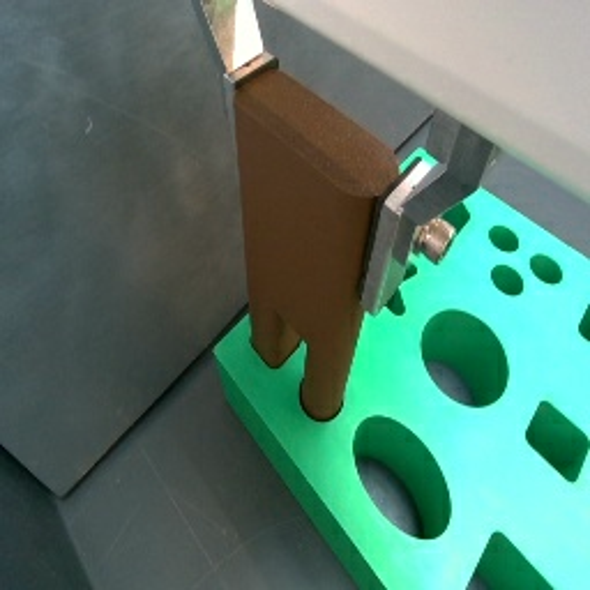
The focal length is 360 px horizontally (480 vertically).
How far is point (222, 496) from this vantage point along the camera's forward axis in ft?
0.810

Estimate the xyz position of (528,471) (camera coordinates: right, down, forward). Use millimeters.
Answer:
(133, 72, 198)

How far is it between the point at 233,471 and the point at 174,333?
3.68 inches

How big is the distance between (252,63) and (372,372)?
0.500 feet

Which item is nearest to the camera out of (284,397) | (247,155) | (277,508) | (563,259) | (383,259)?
(383,259)

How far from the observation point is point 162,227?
271 mm

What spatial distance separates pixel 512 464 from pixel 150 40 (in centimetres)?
30.7

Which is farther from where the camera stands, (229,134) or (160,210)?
(229,134)

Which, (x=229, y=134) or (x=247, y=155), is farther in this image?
(x=229, y=134)

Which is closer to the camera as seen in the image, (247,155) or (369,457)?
(247,155)

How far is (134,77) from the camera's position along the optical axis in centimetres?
24.7

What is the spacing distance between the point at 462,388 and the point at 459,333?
0.037 meters

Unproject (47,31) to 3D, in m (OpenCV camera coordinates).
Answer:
(-0.143, -0.119, 0.213)

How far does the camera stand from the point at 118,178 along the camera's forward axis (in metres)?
0.248

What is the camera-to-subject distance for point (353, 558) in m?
0.199

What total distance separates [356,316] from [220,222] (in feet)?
0.586

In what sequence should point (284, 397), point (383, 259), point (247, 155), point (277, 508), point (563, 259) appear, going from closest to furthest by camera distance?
point (383, 259) → point (247, 155) → point (284, 397) → point (277, 508) → point (563, 259)

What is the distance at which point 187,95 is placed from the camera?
271 millimetres

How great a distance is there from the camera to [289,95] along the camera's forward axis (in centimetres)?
13.4

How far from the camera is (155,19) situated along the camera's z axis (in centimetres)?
25.1

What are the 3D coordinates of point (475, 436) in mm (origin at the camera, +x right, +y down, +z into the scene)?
(109, 61, 207)

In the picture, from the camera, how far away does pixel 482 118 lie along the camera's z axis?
0.220ft

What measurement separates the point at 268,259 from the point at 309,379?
0.057 metres
